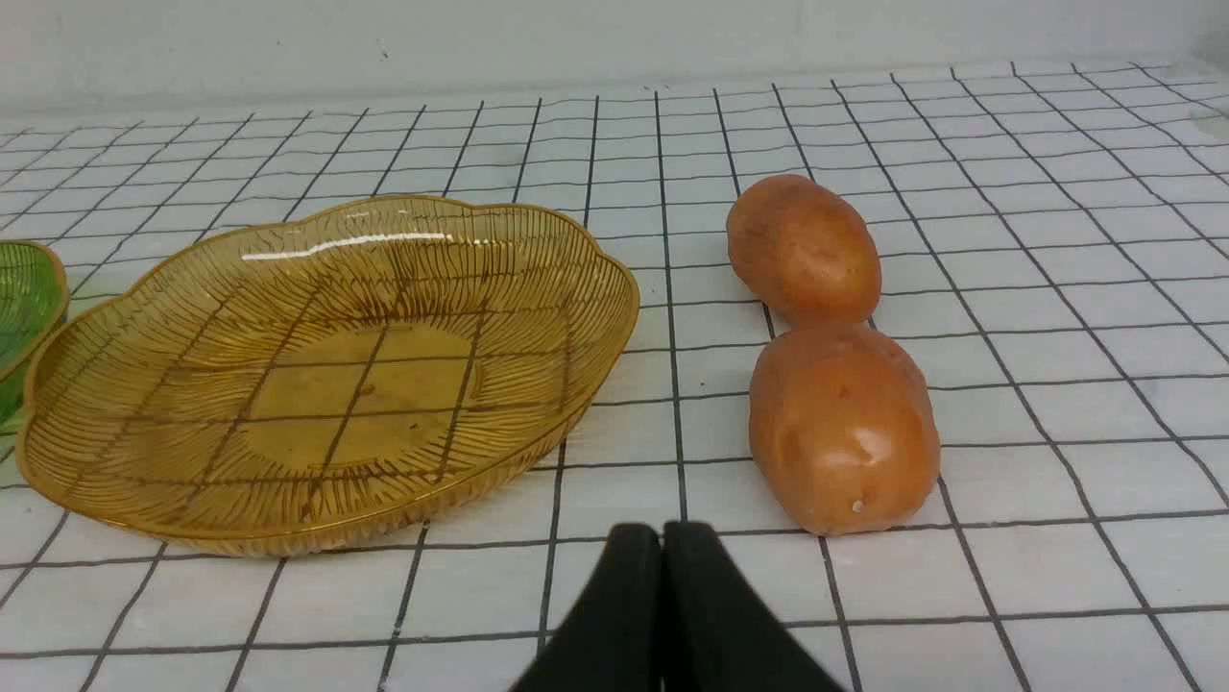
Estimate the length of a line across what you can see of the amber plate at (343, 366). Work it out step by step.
Physical size ≈ 24.5 cm
Edge pixels: (17, 454), (637, 303)
Size in the image = √((637 - 17)² + (454 - 303)²) = 638 px
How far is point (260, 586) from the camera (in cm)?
31.1
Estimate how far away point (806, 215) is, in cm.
39.4
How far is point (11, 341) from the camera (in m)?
0.442
